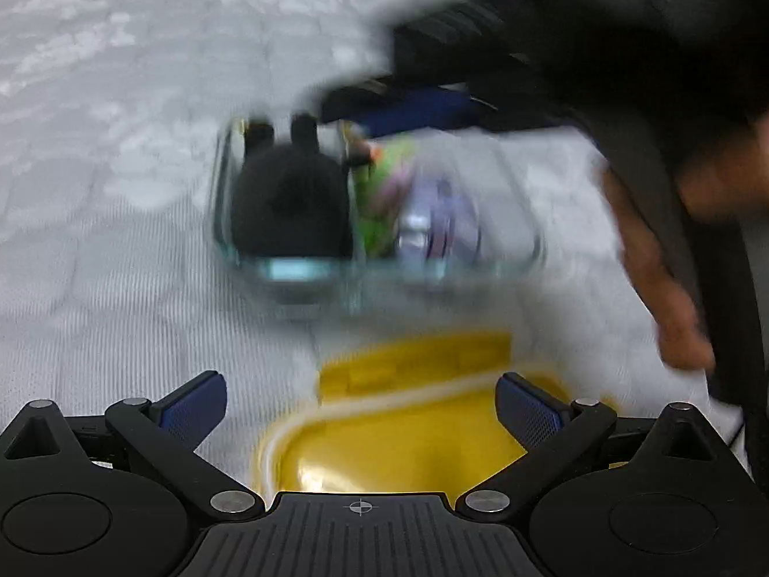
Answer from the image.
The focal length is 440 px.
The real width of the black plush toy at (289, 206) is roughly 6 centimetres.
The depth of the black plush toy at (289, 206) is 21 centimetres.
